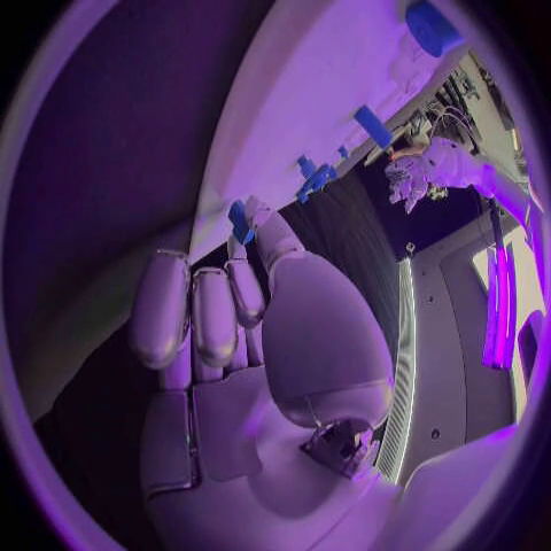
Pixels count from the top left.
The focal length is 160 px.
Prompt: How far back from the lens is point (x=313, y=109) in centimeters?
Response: 7

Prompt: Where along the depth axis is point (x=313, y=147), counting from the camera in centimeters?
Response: 12

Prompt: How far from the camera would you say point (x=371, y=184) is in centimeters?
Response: 206

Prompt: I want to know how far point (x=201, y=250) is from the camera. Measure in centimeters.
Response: 17

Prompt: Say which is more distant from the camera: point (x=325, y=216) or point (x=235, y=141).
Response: point (x=325, y=216)

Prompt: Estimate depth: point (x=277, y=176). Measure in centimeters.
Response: 12

